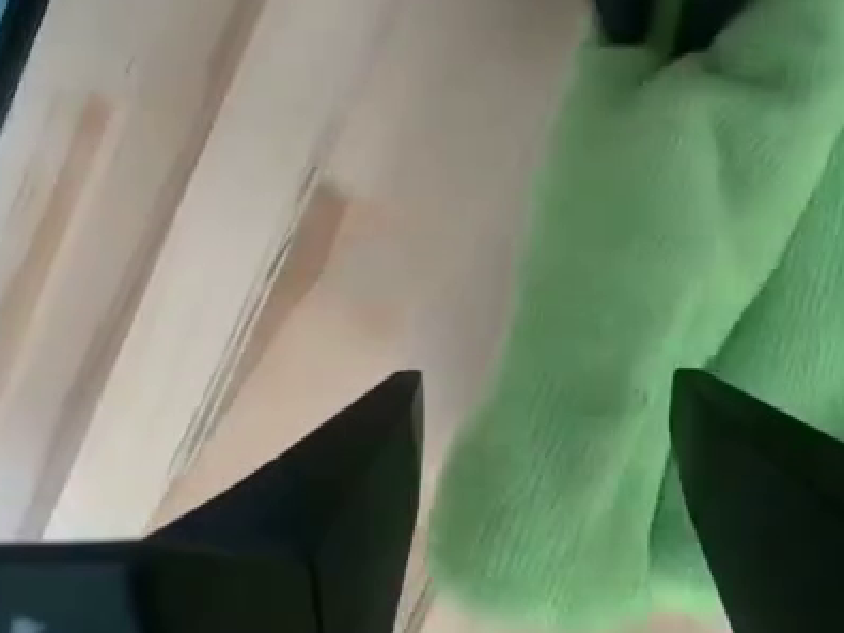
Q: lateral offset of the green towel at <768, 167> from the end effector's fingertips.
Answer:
That's 4.4 cm to the right.
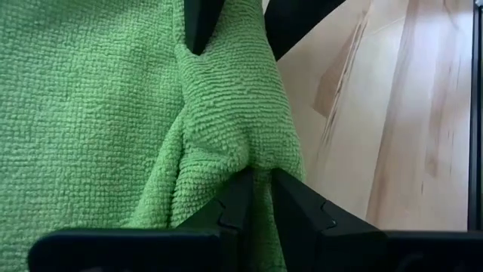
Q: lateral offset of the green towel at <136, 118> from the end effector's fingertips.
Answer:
That's 5.4 cm to the left.
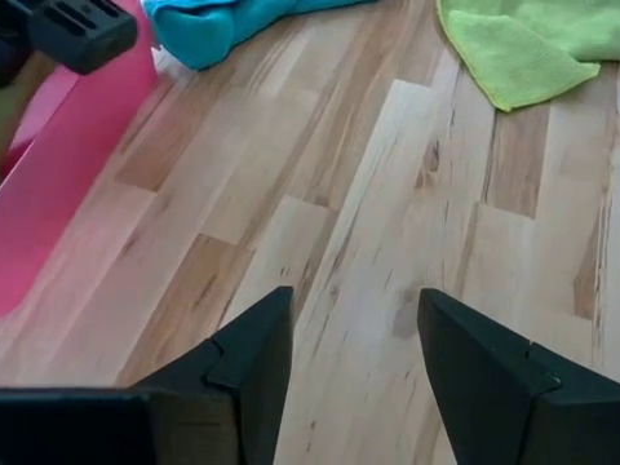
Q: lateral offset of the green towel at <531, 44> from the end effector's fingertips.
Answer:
That's 16.0 cm to the right.
